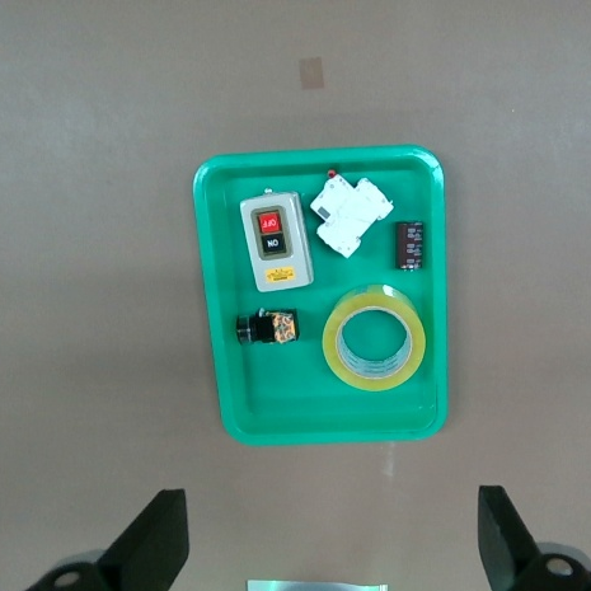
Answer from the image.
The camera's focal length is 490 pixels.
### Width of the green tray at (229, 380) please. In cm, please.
26.5 centimetres

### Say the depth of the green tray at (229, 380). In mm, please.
566 millimetres

